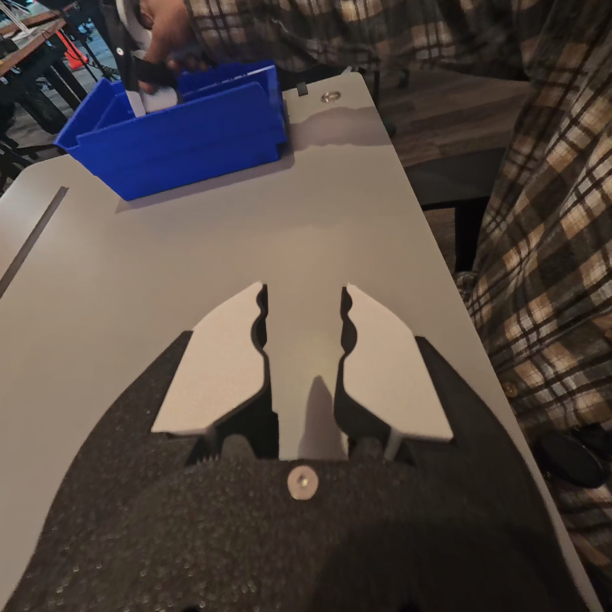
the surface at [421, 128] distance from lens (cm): 155
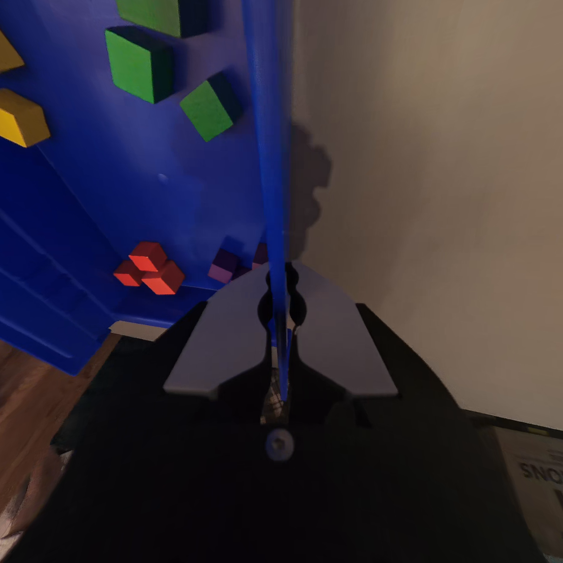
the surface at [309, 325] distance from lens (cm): 8
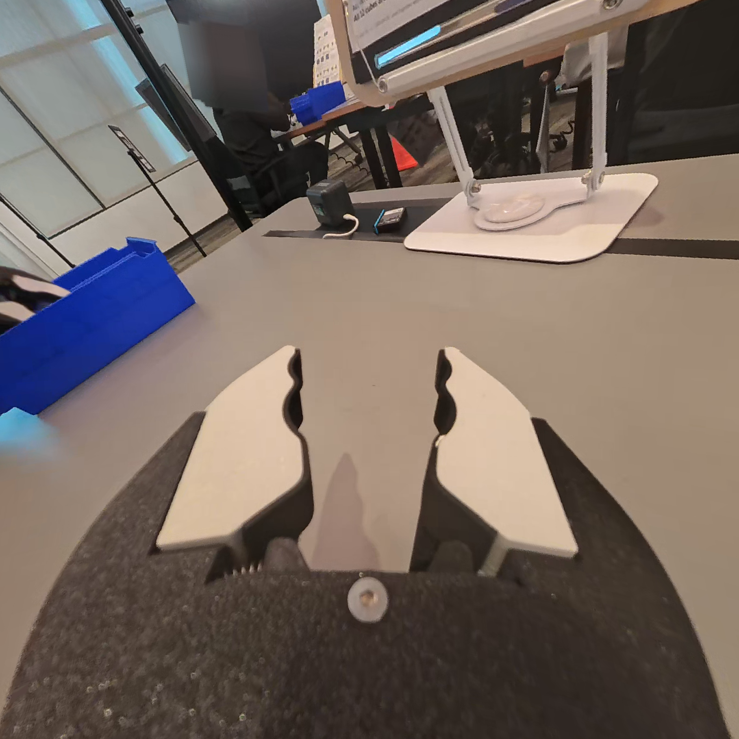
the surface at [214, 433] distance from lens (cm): 8
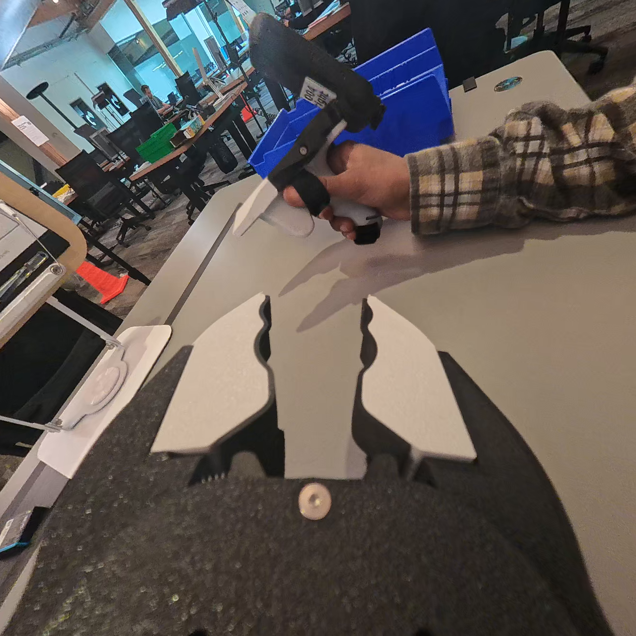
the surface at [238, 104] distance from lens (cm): 248
